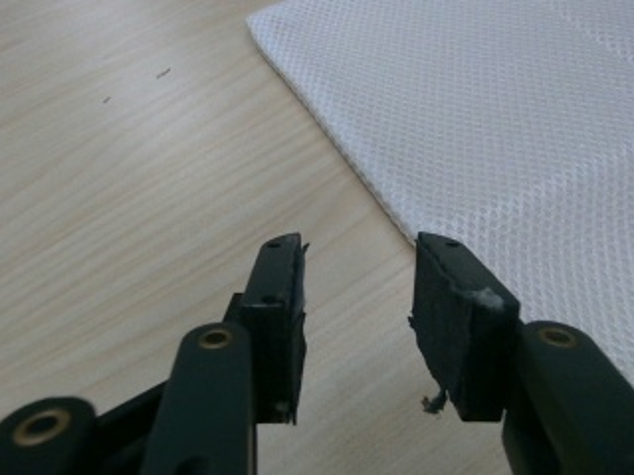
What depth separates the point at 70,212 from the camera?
0.623 feet

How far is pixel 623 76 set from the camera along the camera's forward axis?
18.7 centimetres

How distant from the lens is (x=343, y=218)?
6.66 inches

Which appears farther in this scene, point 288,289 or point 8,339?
point 8,339

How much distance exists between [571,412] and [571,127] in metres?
0.16

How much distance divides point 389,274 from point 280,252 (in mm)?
73

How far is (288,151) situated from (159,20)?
0.14 m

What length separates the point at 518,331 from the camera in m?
0.07

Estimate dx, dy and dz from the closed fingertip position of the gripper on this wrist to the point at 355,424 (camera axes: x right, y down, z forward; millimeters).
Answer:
(0, 51, 20)

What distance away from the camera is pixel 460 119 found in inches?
7.38

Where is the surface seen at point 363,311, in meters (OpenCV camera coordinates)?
(0.016, 0.026, 0.150)

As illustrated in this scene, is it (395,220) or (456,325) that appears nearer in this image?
(456,325)

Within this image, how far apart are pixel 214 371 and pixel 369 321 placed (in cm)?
9.3

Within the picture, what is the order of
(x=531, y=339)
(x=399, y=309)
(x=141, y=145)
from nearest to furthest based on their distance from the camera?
(x=531, y=339) → (x=399, y=309) → (x=141, y=145)

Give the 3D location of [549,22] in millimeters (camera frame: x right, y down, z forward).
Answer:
(114, -106, 207)

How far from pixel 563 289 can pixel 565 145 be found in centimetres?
6.6

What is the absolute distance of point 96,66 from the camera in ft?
0.79

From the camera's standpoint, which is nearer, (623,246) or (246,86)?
(623,246)

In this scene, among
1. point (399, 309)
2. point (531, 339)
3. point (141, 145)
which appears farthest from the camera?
point (141, 145)

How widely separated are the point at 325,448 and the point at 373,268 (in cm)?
6.2

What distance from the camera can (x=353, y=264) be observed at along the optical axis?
0.16m

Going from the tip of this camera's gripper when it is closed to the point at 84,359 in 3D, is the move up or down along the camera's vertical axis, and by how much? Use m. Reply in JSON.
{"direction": "down", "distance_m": 0.038}

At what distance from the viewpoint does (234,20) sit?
24.4 cm

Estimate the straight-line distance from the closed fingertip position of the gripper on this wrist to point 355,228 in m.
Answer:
0.06

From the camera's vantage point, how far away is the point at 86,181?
19.8 cm

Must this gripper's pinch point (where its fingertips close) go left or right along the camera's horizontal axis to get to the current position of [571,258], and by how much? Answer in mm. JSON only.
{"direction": "right", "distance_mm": 79}

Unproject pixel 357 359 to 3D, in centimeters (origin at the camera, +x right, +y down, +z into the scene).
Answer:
(1.4, 4.0, 14.2)
